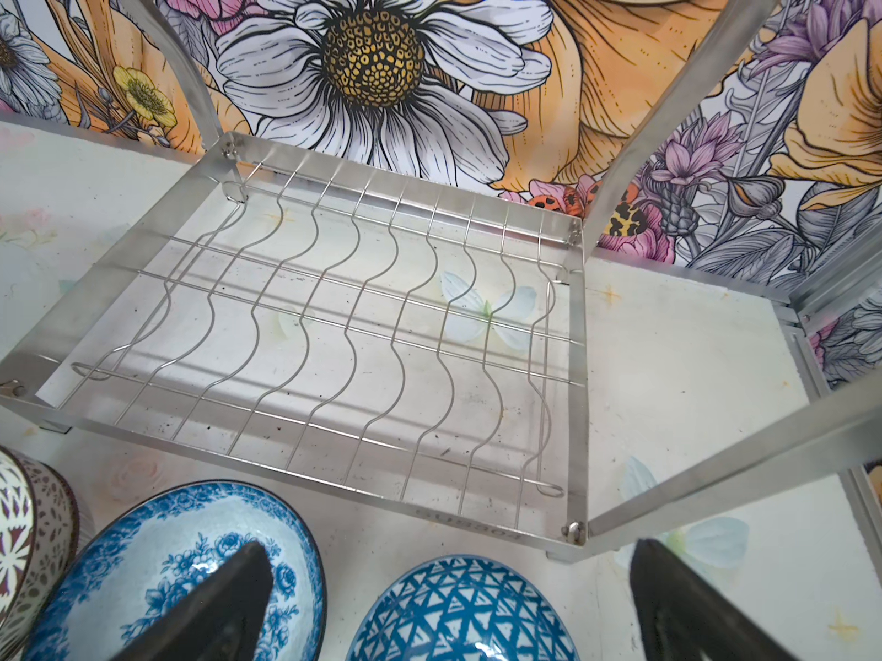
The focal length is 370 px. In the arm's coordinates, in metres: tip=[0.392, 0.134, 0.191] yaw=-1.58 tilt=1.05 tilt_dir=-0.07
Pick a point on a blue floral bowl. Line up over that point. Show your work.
Blue floral bowl: pixel (169, 542)
Where the gripper would land: (423, 586)
Offset right in the picture ≈ -0.136 m
Offset up in the picture ≈ 0.020 m
Picture right, in the arm's axes = (cos(yaw), sin(yaw)) = (cos(-1.58), sin(-1.58)) = (-0.009, -1.000)
Picture up, in the arm's axes = (-sin(yaw), cos(yaw)) = (1.000, -0.009)
Move = offset right * picture right + offset up * picture up = -0.136 * (-0.009, -1.000) + 0.020 * (1.000, -0.009) = (0.021, 0.136) m
New position = tip + move = (0.392, 0.134) + (0.021, 0.136) = (0.413, 0.270) m
Distance to move = sqrt(0.021^2 + 0.136^2) = 0.138 m
Lined up before the move (within 0.02 m)? 0.138 >= 0.02, so no
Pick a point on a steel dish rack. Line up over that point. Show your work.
Steel dish rack: pixel (327, 326)
Where the gripper would land: (423, 586)
Offset right in the picture ≈ -0.093 m
Offset up in the picture ≈ 0.195 m
Picture right, in the arm's axes = (cos(yaw), sin(yaw)) = (cos(-1.58), sin(-1.58)) = (-0.009, -1.000)
Picture up, in the arm's axes = (-sin(yaw), cos(yaw)) = (1.000, -0.009)
Move = offset right * picture right + offset up * picture up = -0.093 * (-0.009, -1.000) + 0.195 * (1.000, -0.009) = (0.196, 0.091) m
New position = tip + move = (0.392, 0.134) + (0.196, 0.091) = (0.588, 0.225) m
Distance to move = sqrt(0.196^2 + 0.091^2) = 0.216 m
Lined up before the move (within 0.02 m)? 0.216 >= 0.02, so no
